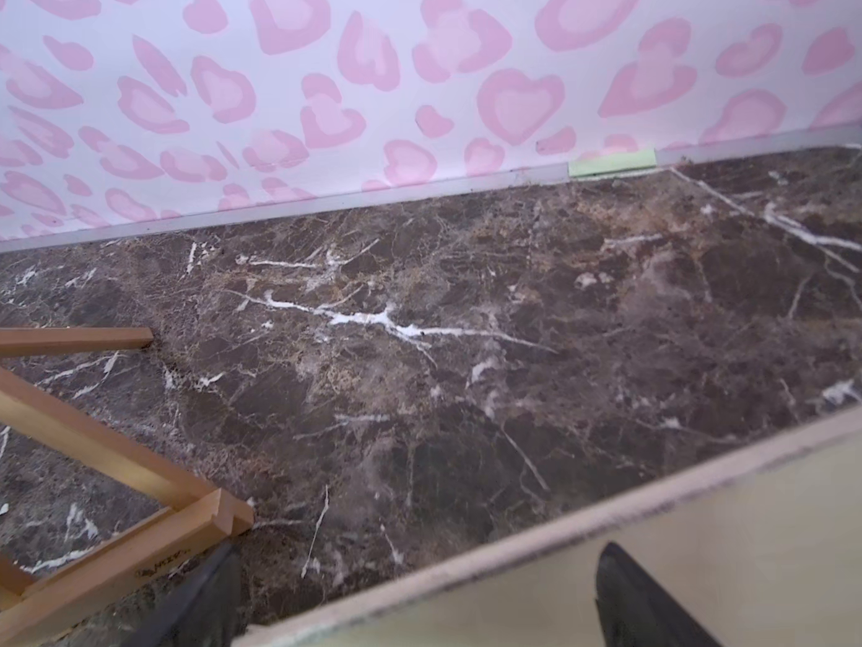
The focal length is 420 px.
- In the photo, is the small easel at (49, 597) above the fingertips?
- No
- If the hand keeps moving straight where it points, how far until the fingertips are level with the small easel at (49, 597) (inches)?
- 3.8 in
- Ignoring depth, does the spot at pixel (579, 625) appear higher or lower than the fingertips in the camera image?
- Lower
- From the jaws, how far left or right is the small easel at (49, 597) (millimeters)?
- Left: 246 mm
